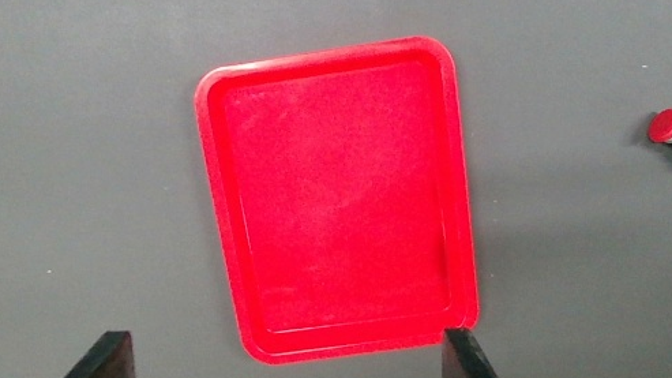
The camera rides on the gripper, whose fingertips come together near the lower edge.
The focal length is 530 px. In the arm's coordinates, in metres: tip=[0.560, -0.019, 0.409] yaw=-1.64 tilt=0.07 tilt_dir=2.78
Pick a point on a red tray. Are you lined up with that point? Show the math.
Red tray: at (336, 148)
Where the gripper would land: (322, 160)
Error right in the image ≈ 0.016 m
Error up in the image ≈ 0.013 m
Image right, in the arm's axes = (cos(yaw), sin(yaw)) = (cos(-1.64), sin(-1.64)) = (-0.069, -0.998)
Image up, in the arm's axes = (-sin(yaw), cos(yaw)) = (0.998, -0.069)
Move = error right · image right + error up · image up = 0.016 · (-0.069, -0.998) + 0.013 · (0.998, -0.069) = (0.012, -0.017) m
Goal = tip + move = (0.560, -0.019) + (0.012, -0.017) = (0.572, -0.036) m
Distance to move = √(0.012² + (-0.017)²) = 0.021 m
Lined up (within 0.02 m)? 0.021 ≥ 0.02, so no
